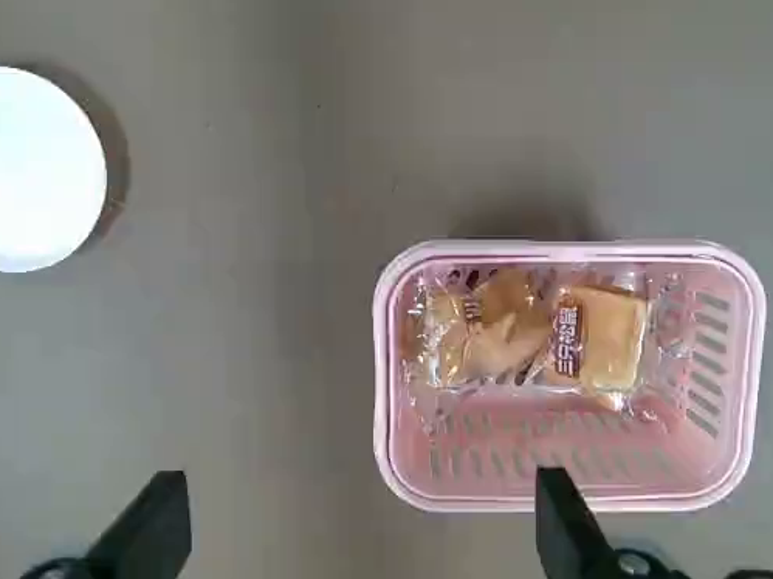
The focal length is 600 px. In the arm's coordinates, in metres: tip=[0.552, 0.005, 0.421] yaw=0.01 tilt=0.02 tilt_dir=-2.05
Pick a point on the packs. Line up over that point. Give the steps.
Packs: pixel (530, 339)
Spot straight below the gripper: (392, 290)
Error right in the image: about 0.116 m
Error up in the image: about -0.061 m
Image right, in the arm's axes = (cos(yaw), sin(yaw)) = (cos(0.01), sin(0.01)) = (1.000, 0.010)
Image up, in the arm's axes = (-sin(yaw), cos(yaw)) = (-0.010, 1.000)
Move = error right * image right + error up * image up = 0.116 * (1.000, 0.010) + (-0.061) * (-0.010, 1.000) = (0.117, -0.060) m
Goal = tip + move = (0.552, 0.005) + (0.117, -0.060) = (0.669, -0.055) m
Distance to move = sqrt(0.117^2 + (-0.060)^2) = 0.131 m
Already lined up (within 0.02 m)? 0.131 >= 0.02, so no
